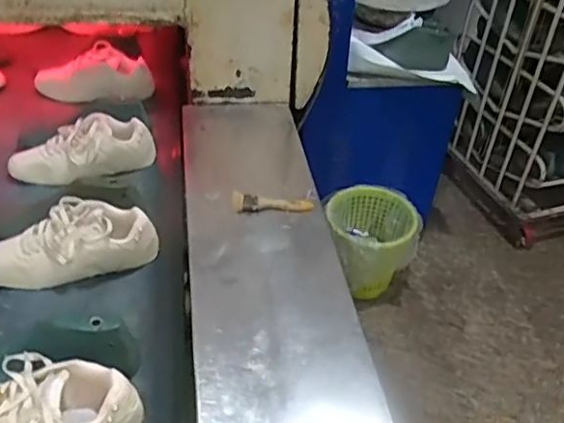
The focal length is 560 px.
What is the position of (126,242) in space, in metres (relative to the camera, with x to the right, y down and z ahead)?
(-0.233, 0.047, 0.866)

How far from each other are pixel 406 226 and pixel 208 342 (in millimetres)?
1078

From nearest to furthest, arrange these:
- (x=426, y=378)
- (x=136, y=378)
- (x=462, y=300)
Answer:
(x=136, y=378)
(x=426, y=378)
(x=462, y=300)

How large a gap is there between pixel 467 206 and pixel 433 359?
0.732 m

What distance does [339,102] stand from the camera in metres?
1.626

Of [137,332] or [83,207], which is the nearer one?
[137,332]

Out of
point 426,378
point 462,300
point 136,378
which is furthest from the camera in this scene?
point 462,300

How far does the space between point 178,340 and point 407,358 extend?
2.962 feet

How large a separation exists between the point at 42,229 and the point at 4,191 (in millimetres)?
227

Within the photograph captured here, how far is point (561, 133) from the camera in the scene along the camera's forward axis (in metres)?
1.643

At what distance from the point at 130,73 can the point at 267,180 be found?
1.295 ft

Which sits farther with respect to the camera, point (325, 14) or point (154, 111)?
point (154, 111)

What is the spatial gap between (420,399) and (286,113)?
0.832 meters

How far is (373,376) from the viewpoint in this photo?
2.387 ft

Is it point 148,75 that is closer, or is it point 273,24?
point 273,24

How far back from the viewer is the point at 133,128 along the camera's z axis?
3.543ft

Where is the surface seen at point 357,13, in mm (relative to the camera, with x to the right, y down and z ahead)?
(233, -608, 1712)

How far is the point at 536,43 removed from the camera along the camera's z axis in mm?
1611

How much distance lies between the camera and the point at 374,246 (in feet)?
5.032

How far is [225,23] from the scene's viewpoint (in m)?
1.150

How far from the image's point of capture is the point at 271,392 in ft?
2.358

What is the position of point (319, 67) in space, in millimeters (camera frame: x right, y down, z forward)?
(82, -316, 1230)

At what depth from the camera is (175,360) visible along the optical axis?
82.8cm
